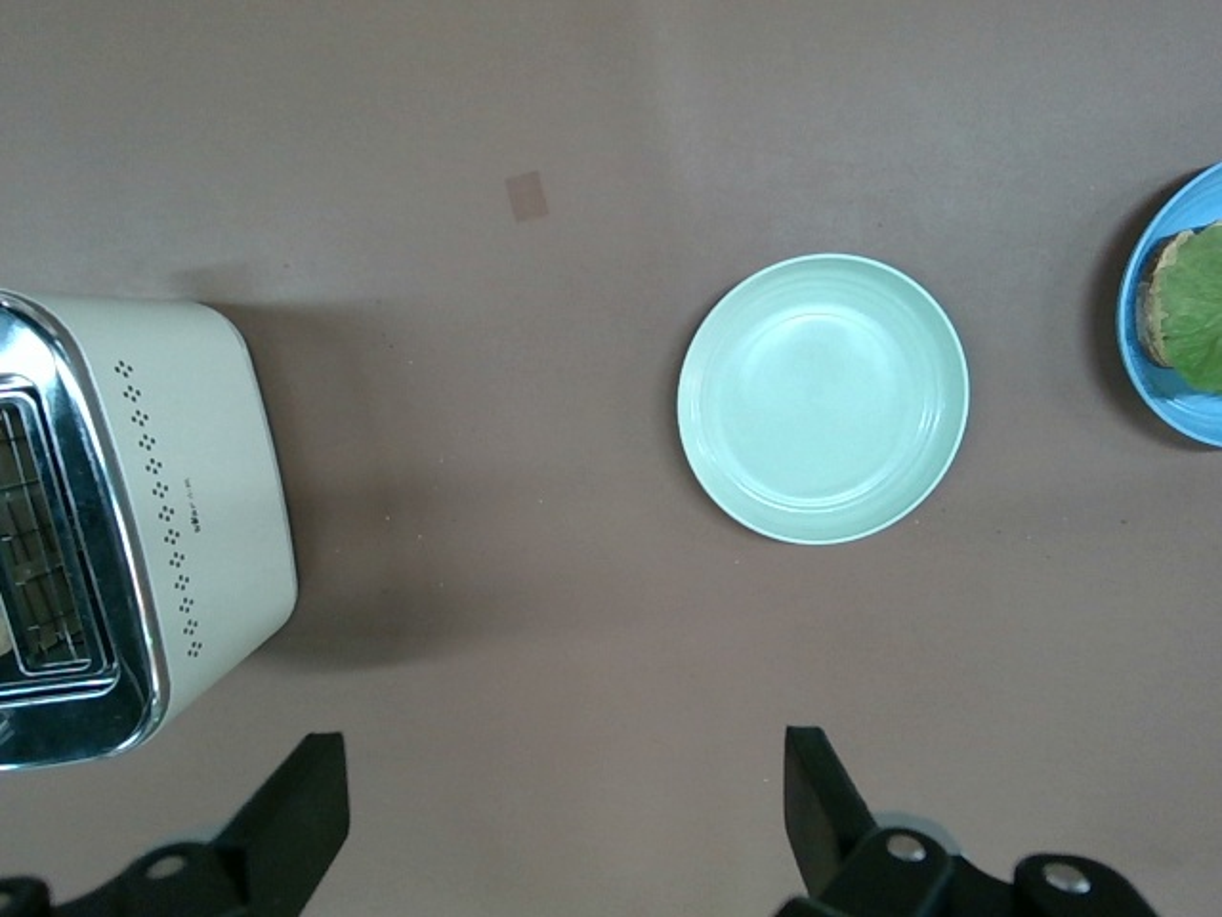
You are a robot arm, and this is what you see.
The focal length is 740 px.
[request] Planning a pinch grasp on the pale green plate at pixel 825,373: how wide is it (inches)? Digits only.
[reply] 7.9
[request] For the toaster and the blue plate at pixel 1194,411, which is farther from the camera?
[reply] blue plate
[request] How much is the distance from the pale green plate at pixel 825,373 to the blue plate at pixel 1194,411 (inches)? Digits only.
[reply] 10.1
[request] How far off is the pale green plate at pixel 825,373 from whoever took this picture (inches)? Digits only.
[reply] 20.5
